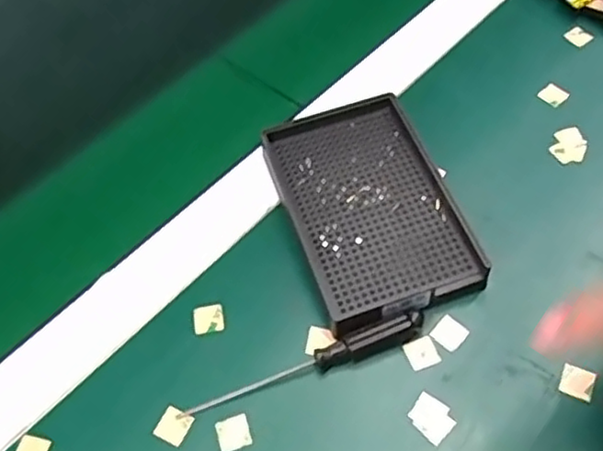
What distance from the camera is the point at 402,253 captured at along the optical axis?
1.221ft

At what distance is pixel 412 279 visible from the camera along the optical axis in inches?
14.26

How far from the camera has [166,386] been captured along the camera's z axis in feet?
1.168

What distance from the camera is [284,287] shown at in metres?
0.379

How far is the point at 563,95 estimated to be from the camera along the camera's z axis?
0.439 meters

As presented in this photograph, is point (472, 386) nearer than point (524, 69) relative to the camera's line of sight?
Yes

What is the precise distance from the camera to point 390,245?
37.5 cm

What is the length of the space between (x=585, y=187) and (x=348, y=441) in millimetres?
209

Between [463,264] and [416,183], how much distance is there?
0.195ft

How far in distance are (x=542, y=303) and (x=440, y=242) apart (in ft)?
0.210

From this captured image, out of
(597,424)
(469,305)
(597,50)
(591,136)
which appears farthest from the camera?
(597,50)

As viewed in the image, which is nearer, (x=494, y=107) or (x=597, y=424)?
(x=597, y=424)

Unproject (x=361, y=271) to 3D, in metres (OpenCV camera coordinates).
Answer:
(0.033, 0.025, 0.368)

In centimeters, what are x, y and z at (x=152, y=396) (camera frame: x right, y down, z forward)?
(-7.7, 8.8, 35.4)

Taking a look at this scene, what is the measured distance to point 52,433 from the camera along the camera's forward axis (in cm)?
34.9

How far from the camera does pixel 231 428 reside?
34.0 centimetres

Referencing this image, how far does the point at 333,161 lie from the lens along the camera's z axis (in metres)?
0.411

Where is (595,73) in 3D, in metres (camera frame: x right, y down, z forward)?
(0.202, -0.104, 0.452)

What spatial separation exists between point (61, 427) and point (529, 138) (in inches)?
12.58

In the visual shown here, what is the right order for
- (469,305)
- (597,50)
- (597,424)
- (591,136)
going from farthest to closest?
1. (597,50)
2. (591,136)
3. (469,305)
4. (597,424)

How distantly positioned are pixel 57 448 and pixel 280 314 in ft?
0.424

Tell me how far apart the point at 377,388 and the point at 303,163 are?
14.2cm

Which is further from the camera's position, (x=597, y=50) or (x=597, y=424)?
(x=597, y=50)
